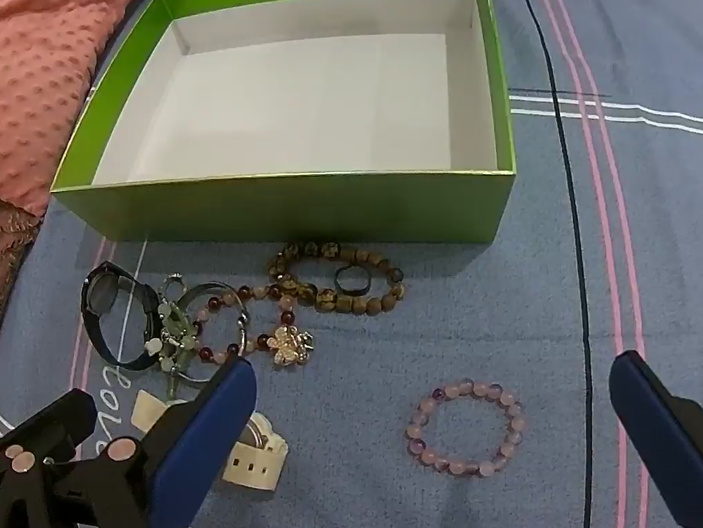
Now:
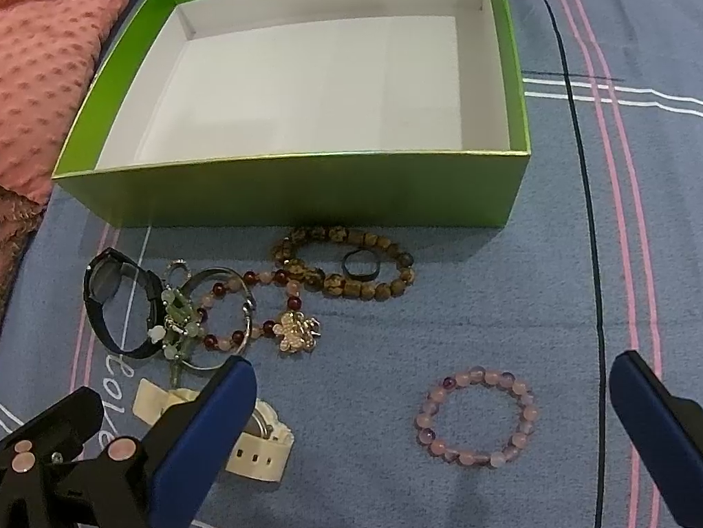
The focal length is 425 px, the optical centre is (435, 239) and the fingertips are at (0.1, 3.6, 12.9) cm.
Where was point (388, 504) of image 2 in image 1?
[380, 512]
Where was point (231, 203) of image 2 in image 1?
[226, 220]
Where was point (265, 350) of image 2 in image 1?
[259, 363]
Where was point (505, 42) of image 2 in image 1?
[492, 60]
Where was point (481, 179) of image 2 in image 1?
[469, 197]
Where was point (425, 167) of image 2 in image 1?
[415, 186]
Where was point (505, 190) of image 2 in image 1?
[492, 208]
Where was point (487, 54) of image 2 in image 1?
[476, 73]
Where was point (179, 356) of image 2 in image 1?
[175, 368]
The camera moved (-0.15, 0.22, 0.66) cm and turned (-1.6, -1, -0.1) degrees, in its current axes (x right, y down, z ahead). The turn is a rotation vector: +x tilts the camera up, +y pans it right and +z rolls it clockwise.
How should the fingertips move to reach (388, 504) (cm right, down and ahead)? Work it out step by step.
Match in image 1: (380, 512)
Lens distortion: too large to triangulate
Depth: about 18.2 cm
Right of the camera: about -2.4 cm
Down from the camera: about 13.3 cm
From the fingertips = (right, down, depth) - fingertips = (-2.4, 13.3, 18.2) - (0.1, 3.6, 12.9) = (-2.5, 9.7, 5.3) cm
Would the fingertips close on that exact spot? no
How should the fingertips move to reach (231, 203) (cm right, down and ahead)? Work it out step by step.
Match in image 1: (226, 220)
Lens distortion: too large to triangulate
Depth: about 21.3 cm
Right of the camera: about -11.2 cm
Down from the camera: about -2.0 cm
From the fingertips = (right, down, depth) - fingertips = (-11.2, -2.0, 21.3) - (0.1, 3.6, 12.9) = (-11.3, -5.6, 8.4) cm
Would the fingertips close on that exact spot? no
